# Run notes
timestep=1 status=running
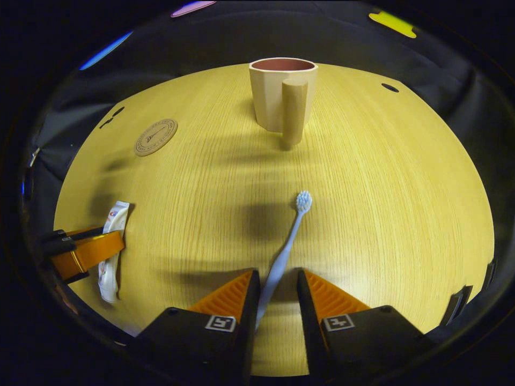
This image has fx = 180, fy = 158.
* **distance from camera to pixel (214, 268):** 6.1 inches
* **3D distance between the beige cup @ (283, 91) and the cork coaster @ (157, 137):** 9.6 inches
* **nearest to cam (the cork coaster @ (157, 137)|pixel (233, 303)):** pixel (233, 303)
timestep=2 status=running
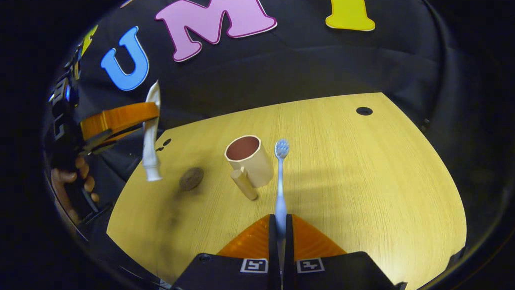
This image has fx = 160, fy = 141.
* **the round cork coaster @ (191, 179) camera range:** 17.5 inches
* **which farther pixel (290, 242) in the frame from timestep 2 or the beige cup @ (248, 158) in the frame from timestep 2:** the beige cup @ (248, 158) in the frame from timestep 2
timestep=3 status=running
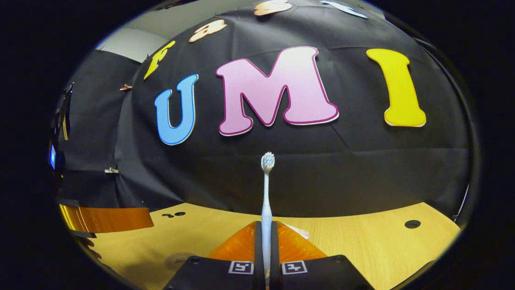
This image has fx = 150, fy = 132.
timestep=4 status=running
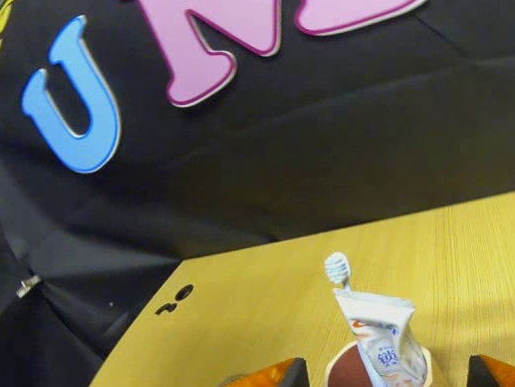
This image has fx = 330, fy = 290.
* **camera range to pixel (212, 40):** 14.7 inches
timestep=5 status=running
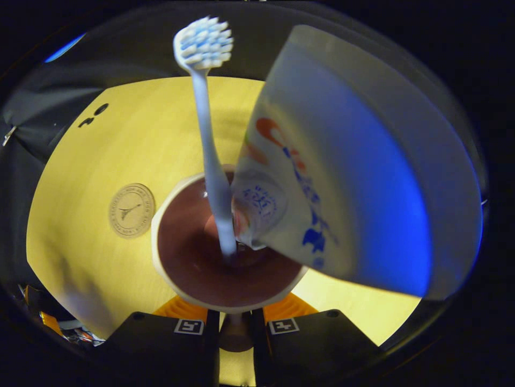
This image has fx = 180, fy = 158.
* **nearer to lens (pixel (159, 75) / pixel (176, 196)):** pixel (176, 196)
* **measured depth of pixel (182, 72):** 11.6 inches
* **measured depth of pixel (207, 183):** 3.4 inches
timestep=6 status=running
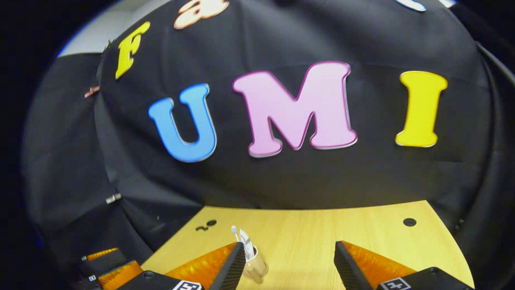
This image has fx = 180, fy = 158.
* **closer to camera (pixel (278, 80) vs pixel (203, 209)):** pixel (278, 80)
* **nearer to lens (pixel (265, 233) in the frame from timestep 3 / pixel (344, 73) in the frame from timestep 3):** pixel (265, 233) in the frame from timestep 3
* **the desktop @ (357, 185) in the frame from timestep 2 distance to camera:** 10.2 inches
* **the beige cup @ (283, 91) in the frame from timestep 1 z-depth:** 4.8 inches
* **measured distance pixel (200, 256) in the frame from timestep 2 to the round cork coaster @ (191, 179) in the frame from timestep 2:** 16.3 inches
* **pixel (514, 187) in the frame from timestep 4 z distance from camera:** 14.2 inches
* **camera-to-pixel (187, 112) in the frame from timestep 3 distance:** 20.8 inches
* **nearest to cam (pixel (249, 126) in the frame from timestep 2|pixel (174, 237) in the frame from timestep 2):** pixel (174, 237) in the frame from timestep 2
